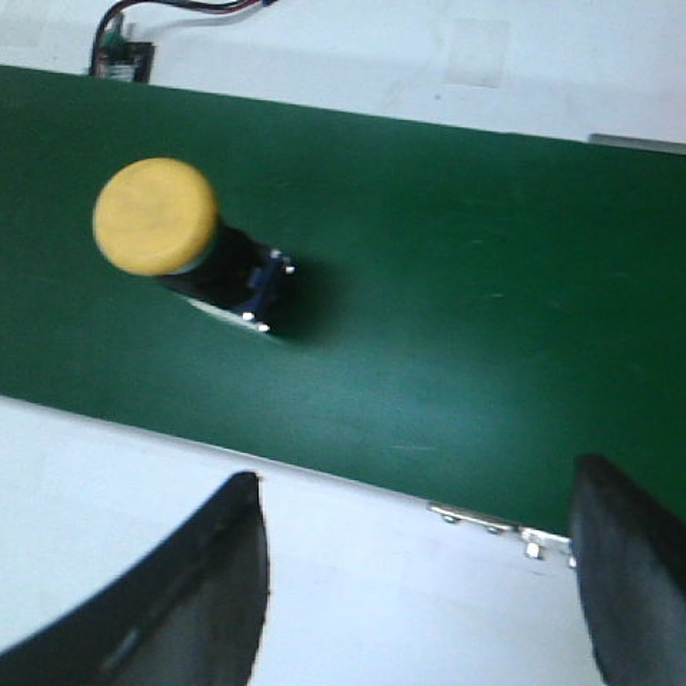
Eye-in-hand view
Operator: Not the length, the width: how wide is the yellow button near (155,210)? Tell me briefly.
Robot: About 3.5 cm across.
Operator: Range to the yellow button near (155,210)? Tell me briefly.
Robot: 20.1 cm.
